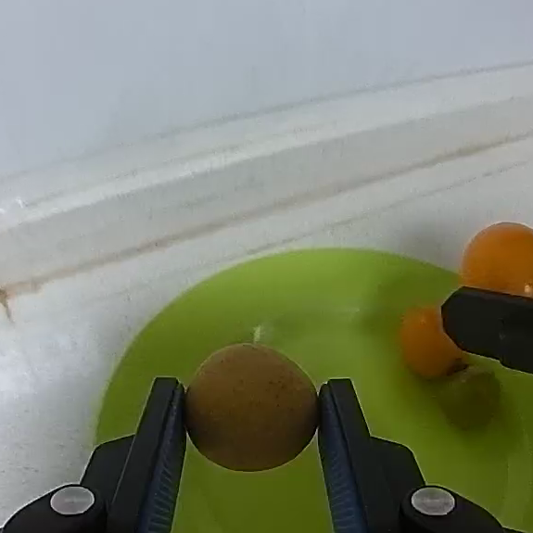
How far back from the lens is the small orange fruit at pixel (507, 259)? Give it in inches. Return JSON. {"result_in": 5.8}
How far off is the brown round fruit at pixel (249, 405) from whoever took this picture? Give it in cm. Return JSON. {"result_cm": 10.4}
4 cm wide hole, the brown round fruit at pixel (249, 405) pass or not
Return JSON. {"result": true}
